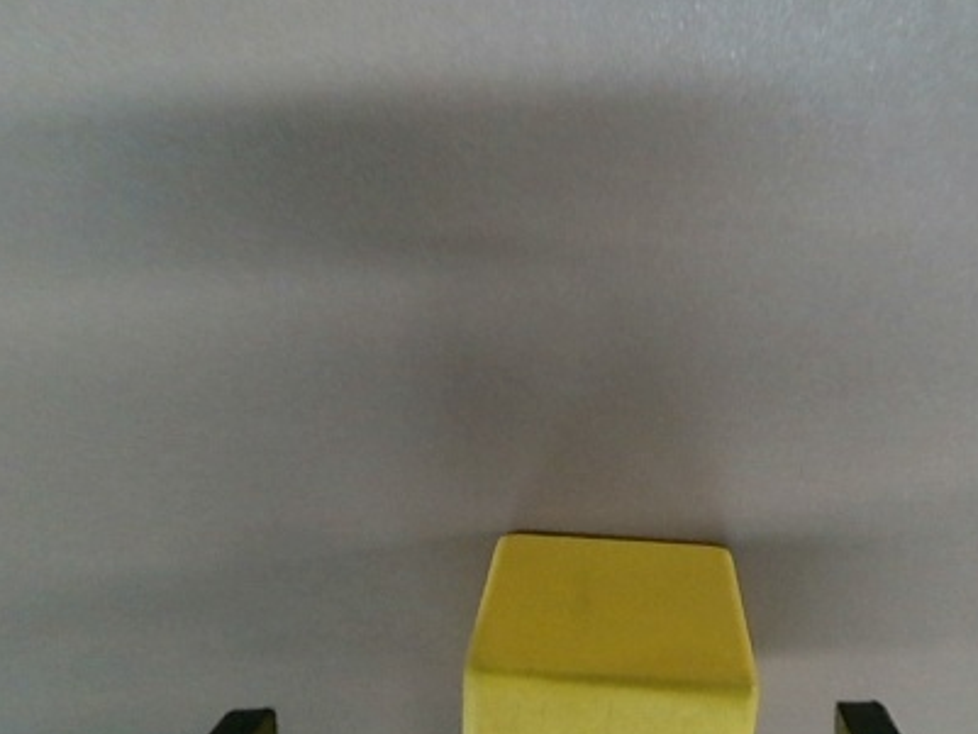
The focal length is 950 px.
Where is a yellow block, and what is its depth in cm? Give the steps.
Position in the image: (610, 666)
Edge pixels: (465, 713), (752, 730)
Size in pixels = √((752 − 465)² + (730 − 713)²) = 288 px
True size ≈ 4.6 cm
Depth = focal length × true size ÷ size in pixels = 950 × 4.6 ÷ 288 = 15.2 cm
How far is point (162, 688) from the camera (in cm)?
21.1
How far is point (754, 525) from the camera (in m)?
0.196
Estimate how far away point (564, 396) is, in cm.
18.8
